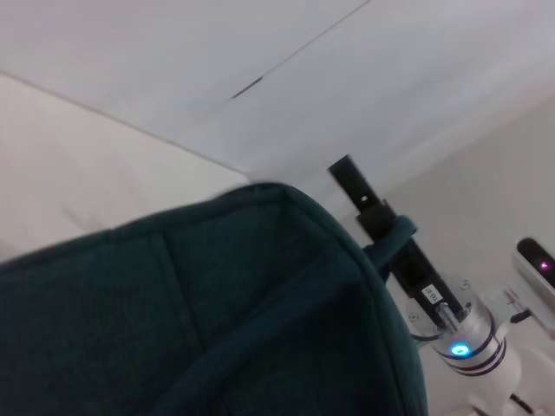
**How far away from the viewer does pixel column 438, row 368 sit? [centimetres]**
That's 151.3 centimetres.

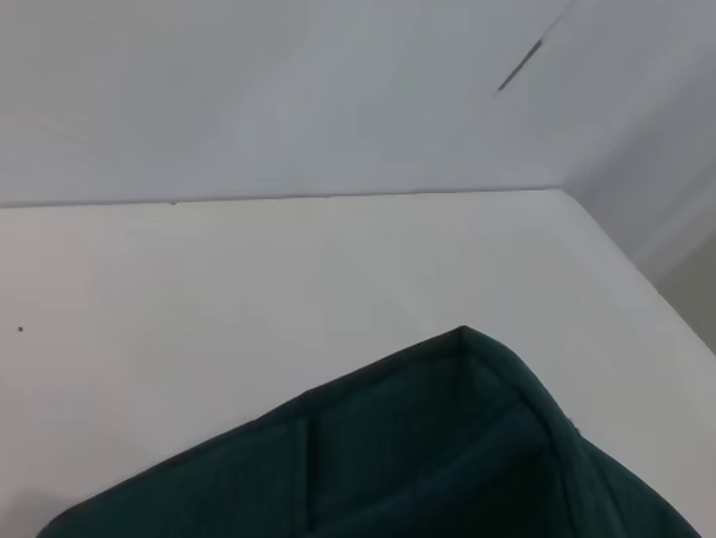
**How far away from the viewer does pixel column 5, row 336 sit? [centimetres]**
That's 38.1 centimetres.

